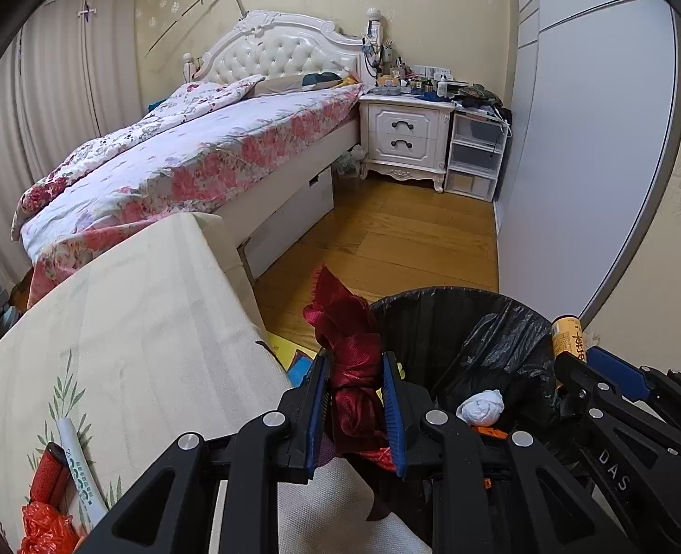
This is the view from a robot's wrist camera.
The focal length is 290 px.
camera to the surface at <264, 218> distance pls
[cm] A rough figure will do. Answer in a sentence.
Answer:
The depth of the surface at <264, 218> is 100 centimetres.
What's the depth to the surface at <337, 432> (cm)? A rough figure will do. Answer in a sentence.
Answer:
The z-distance from the camera to the surface at <337, 432> is 10 centimetres.
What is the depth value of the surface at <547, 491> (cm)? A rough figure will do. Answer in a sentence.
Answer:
From the viewpoint of this photo, the surface at <547, 491> is 4 centimetres away.
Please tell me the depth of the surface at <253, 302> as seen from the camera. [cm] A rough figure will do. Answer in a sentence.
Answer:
The distance from the camera to the surface at <253, 302> is 46 centimetres.
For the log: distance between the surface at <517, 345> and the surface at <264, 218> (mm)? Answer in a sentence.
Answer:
The surface at <517, 345> and the surface at <264, 218> sit about 933 millimetres from each other.
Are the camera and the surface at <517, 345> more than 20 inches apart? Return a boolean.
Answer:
False
